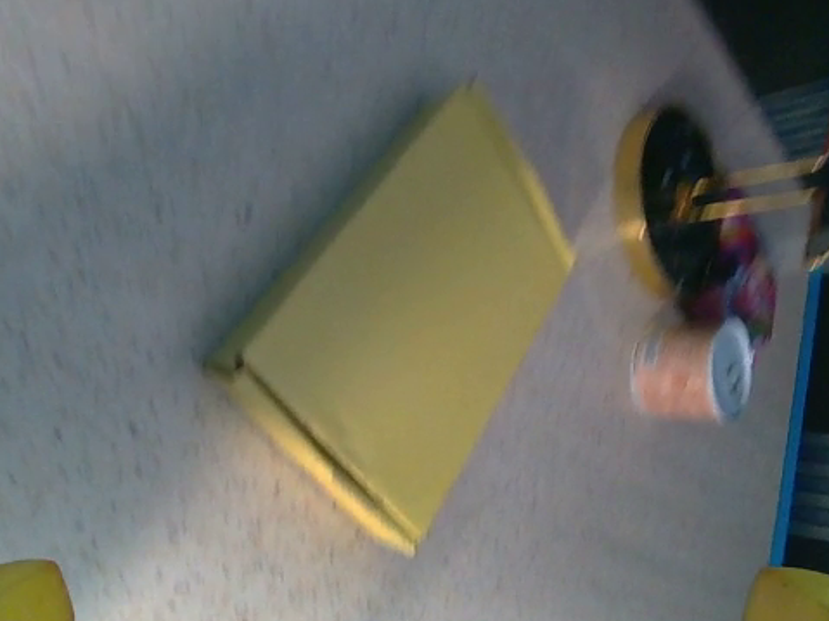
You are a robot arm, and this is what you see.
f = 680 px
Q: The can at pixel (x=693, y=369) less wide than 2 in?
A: No
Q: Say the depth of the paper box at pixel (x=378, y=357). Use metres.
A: 0.31 m
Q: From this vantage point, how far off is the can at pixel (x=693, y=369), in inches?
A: 19 in
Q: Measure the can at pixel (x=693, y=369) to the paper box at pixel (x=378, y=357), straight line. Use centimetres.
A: 29 cm
